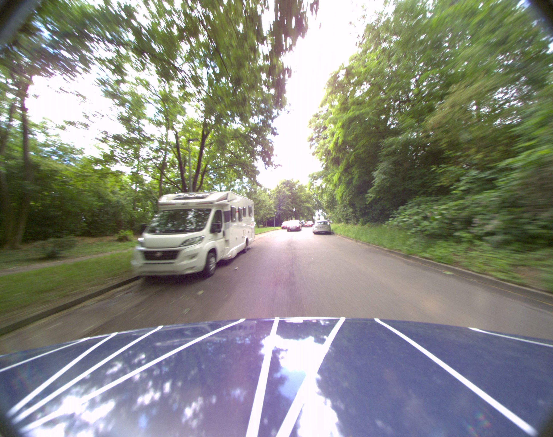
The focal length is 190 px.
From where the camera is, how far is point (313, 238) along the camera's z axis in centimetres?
1627

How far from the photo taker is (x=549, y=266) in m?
4.04

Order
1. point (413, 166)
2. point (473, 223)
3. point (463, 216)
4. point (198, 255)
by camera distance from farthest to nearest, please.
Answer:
point (413, 166) > point (463, 216) > point (473, 223) > point (198, 255)

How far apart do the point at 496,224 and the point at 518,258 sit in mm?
1006

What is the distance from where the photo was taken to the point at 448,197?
28.8 ft

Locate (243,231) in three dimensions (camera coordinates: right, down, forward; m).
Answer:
(-1.60, 0.49, 9.05)

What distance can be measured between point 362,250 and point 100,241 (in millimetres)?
18869

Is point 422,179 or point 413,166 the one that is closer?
point 422,179

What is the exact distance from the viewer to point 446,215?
6509 mm

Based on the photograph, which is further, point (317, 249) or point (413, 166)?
point (413, 166)

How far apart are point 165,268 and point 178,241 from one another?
117 centimetres

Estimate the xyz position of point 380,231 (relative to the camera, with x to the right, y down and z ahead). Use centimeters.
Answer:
(606, 66, 1137)

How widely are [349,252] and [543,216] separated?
5.65 meters

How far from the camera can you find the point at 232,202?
24.6ft

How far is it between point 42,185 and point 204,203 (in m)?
12.8

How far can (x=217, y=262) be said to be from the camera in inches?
243

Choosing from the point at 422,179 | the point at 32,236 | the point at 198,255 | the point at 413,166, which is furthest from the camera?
the point at 32,236

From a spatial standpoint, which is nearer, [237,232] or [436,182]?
[237,232]

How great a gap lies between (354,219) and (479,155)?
1408 cm

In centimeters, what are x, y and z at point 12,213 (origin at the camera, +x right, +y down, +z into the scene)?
(-1437, -41, 1051)

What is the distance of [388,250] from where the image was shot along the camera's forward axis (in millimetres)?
8264

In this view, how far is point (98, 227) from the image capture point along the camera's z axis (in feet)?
51.8

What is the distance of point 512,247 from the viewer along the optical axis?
16.1 feet
